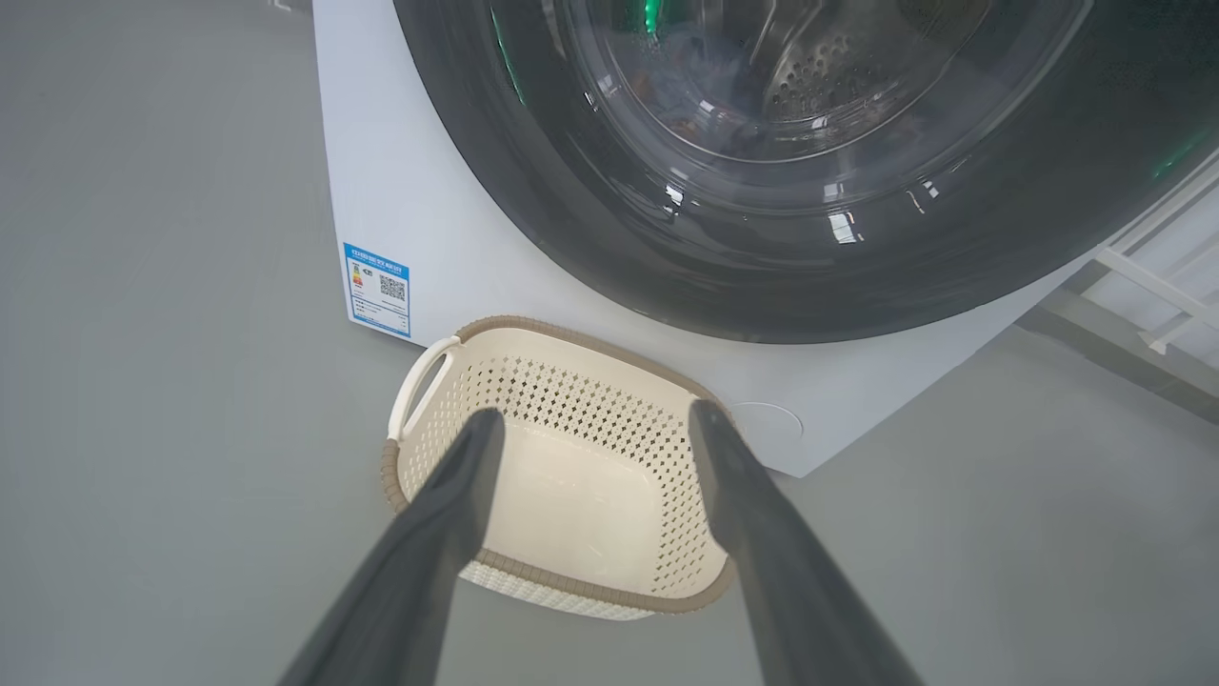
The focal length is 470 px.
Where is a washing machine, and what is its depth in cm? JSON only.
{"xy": [658, 201], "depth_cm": 33.8}
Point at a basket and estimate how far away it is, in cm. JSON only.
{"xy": [603, 551], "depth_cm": 46.3}
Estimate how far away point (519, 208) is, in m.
0.34
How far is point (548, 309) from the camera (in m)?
0.46
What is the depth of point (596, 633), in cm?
40.7
